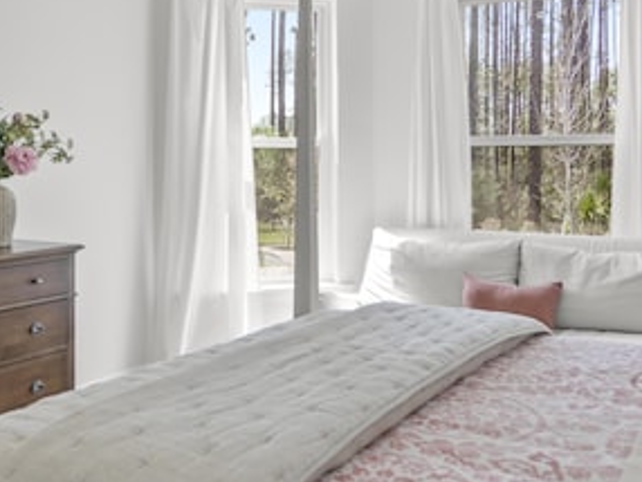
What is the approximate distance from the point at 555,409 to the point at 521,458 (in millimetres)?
347

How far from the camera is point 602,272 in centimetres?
373

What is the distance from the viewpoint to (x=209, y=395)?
1.89m

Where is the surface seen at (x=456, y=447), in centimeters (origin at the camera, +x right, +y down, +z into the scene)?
(26, 39, 171)

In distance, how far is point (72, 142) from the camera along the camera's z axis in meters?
4.09

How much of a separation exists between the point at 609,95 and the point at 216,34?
205 centimetres

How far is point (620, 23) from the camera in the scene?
414 centimetres

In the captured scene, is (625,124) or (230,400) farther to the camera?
(625,124)

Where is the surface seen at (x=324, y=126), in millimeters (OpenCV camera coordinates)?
(19, -654, 4859)

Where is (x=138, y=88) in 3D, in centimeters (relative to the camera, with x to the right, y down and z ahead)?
(-95, -80, 446)

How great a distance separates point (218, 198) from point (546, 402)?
110 inches

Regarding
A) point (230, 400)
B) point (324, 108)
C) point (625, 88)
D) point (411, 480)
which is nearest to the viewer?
point (411, 480)

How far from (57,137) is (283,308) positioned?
166 cm

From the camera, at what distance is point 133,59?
4.41 metres

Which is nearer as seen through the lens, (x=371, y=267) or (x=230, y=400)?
(x=230, y=400)

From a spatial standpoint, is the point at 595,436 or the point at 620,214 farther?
the point at 620,214

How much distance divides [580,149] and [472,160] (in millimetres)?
580

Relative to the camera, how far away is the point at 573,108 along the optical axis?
4439 mm

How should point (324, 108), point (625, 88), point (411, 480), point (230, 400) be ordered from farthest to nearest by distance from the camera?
point (324, 108)
point (625, 88)
point (230, 400)
point (411, 480)

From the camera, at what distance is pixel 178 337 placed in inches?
177

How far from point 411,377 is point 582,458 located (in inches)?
18.4

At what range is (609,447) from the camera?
1.70 meters

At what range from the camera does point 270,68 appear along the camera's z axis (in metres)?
4.82
